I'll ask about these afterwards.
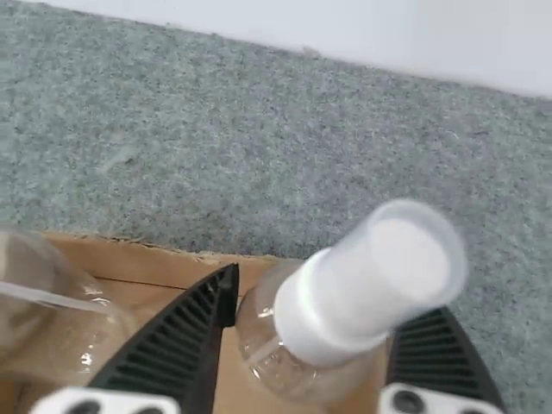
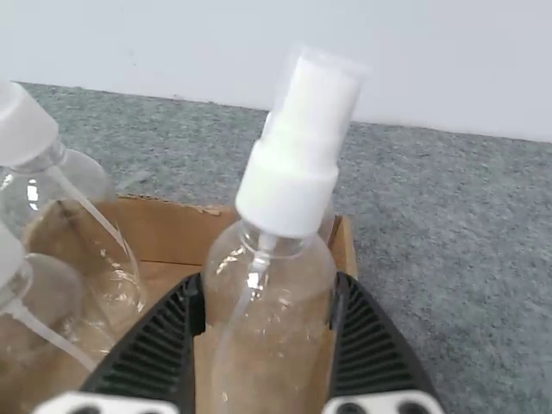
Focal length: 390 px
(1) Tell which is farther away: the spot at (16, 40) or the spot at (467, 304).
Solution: The spot at (16, 40) is the more distant one.
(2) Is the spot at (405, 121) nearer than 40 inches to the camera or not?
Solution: yes
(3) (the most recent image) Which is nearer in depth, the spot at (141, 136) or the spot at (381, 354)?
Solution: The spot at (381, 354) is nearer the lens.
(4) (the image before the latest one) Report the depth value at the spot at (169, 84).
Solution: It's 13.8 inches away.
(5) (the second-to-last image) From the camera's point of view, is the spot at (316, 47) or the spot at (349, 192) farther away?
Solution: Farther: the spot at (316, 47)
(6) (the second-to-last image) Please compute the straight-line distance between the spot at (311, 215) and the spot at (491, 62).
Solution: Somewhere around 8.5 inches.
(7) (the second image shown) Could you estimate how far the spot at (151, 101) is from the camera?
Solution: Depth: 17.7 inches.
